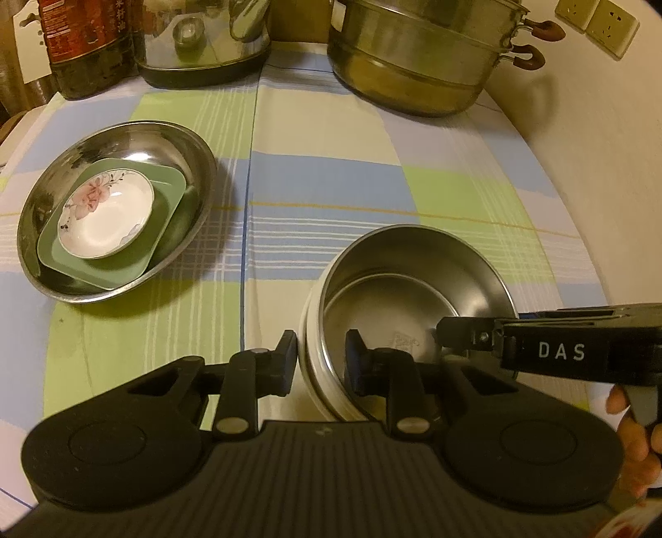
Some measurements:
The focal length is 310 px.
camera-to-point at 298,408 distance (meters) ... 0.195
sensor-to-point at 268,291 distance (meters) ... 0.239
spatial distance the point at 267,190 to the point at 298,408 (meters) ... 0.197
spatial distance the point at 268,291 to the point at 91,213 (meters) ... 0.197
